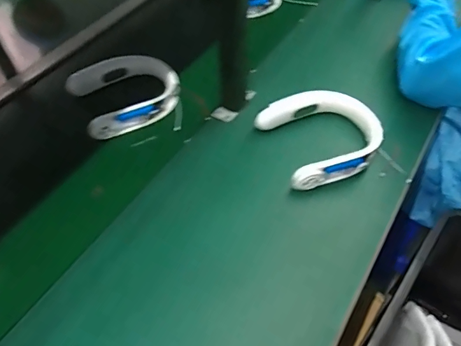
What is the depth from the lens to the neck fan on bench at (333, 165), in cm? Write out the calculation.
Opposite edges: (290, 183), (383, 128)
True size across the view ≈ 20.3 cm
Apparent size = sqrt((383 - 290)^2 + (183 - 128)^2) = 108 px
Focal length ≈ 410 px
Depth = focal length * true size / apparent size = 410 * 20.3 / 108 = 77.1 cm
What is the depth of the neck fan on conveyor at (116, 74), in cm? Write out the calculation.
Opposite edges: (87, 125), (180, 89)
True size across the view ≈ 21.1 cm
Apparent size = sqrt((180 - 87)^2 + (125 - 89)^2) = 100 px
Depth = focal length * true size / apparent size = 410 * 21.1 / 100 = 86.5 cm
